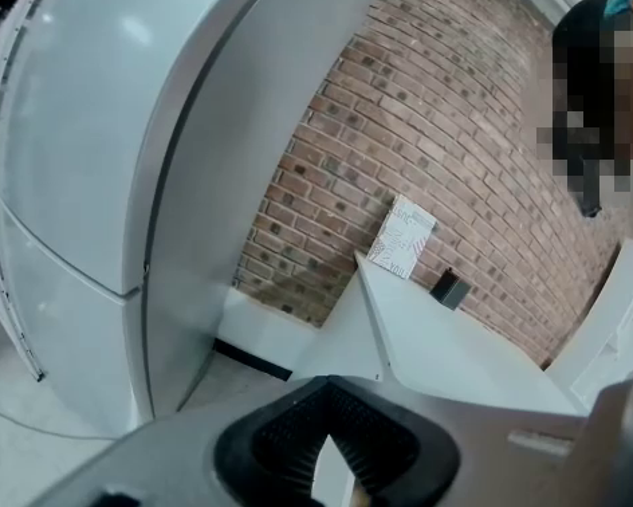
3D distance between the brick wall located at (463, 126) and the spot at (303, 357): 115.2 centimetres
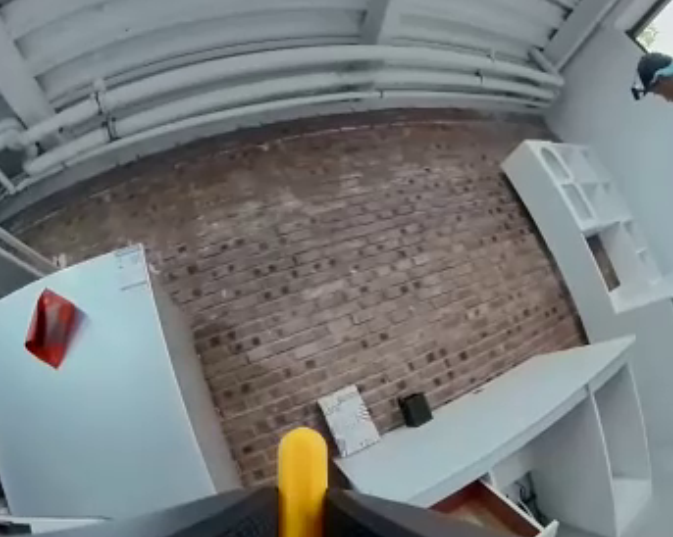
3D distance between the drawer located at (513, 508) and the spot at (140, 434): 93.3 centimetres
